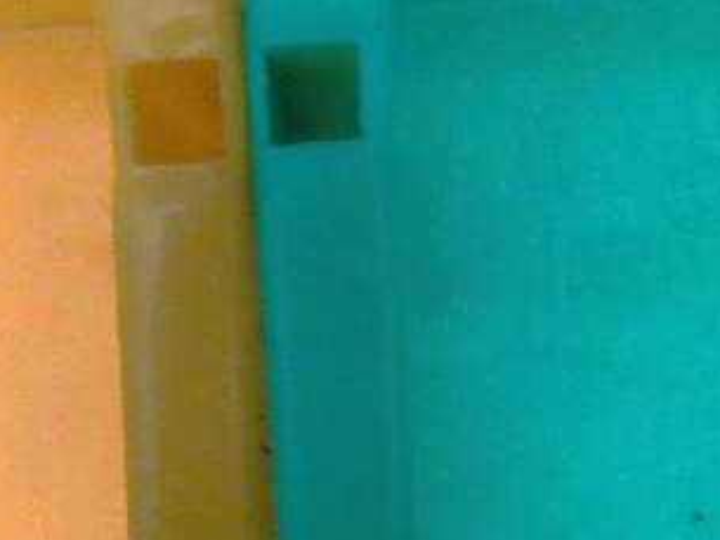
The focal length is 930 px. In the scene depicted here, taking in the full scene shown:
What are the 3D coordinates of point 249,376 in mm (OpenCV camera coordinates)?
(-8, 8, 67)

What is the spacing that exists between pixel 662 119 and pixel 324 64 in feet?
0.294

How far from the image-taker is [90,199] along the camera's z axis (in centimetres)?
14.2

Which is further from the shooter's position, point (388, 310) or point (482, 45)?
point (482, 45)

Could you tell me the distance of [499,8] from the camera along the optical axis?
141mm

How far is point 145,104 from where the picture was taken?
66mm

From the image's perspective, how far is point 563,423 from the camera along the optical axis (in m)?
0.143

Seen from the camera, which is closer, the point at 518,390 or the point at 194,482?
the point at 194,482

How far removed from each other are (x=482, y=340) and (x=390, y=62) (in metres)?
0.081

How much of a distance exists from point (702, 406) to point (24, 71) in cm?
11.5

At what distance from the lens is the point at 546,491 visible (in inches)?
5.64

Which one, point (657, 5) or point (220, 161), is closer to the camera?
point (220, 161)

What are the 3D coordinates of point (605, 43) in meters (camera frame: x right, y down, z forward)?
(0.035, -0.032, 0.141)

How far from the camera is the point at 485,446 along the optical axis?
5.60 inches

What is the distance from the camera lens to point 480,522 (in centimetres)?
14.3

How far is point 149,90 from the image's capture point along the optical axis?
66 mm

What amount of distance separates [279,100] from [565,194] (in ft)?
0.274

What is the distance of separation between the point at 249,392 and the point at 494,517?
0.086m

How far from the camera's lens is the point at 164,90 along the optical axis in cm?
6.6

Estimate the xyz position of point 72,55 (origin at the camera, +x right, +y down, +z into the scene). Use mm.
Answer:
(-44, -32, 141)

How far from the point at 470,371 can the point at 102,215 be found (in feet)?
0.201
